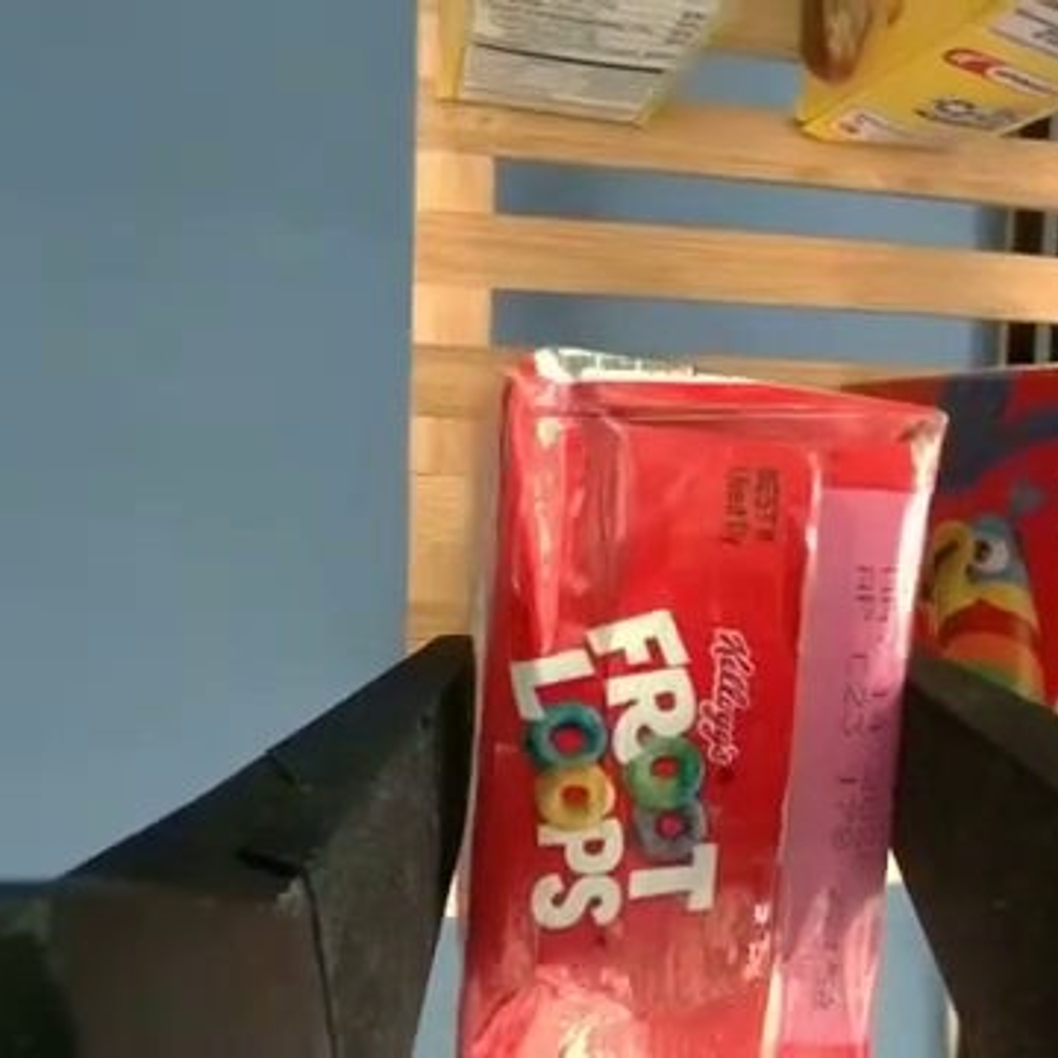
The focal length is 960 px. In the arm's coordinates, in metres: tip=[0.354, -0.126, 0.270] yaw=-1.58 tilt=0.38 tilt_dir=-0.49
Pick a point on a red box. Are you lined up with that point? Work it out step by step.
Red box: pixel (680, 480)
Going straight down, the gripper lands at: (685, 693)
Error right in the image ≈ -0.007 m
Error up in the image ≈ 0.023 m
Image right, in the arm's axes = (cos(yaw), sin(yaw)) = (cos(-1.58), sin(-1.58)) = (-0.009, -1.000)
Image up, in the arm's axes = (-sin(yaw), cos(yaw)) = (1.000, -0.009)
Move = error right × image right + error up × image up = -0.007 × (-0.009, -1.000) + 0.023 × (1.000, -0.009) = (0.023, 0.007) m
Goal = tip + move = (0.354, -0.126) + (0.023, 0.007) = (0.377, -0.119) m
Distance to move = √(0.023² + 0.007²) = 0.024 m
Lined up (within 0.02 m)? 0.024 ≥ 0.02, so no
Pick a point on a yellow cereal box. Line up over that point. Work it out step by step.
Yellow cereal box: pixel (568, 57)
Going straight down, the gripper lands at: (685, 693)
Error right in the image ≈ -0.004 m
Error up in the image ≈ 0.100 m
Image right, in the arm's axes = (cos(yaw), sin(yaw)) = (cos(-1.58), sin(-1.58)) = (-0.009, -1.000)
Image up, in the arm's axes = (-sin(yaw), cos(yaw)) = (1.000, -0.009)
Move = error right × image right + error up × image up = -0.004 × (-0.009, -1.000) + 0.100 × (1.000, -0.009) = (0.100, 0.003) m
Goal = tip + move = (0.354, -0.126) + (0.100, 0.003) = (0.454, -0.123) m
Distance to move = √(0.100² + 0.003²) = 0.100 m
Lined up before moving (within 0.02 m)? 0.100 ≥ 0.02, so no
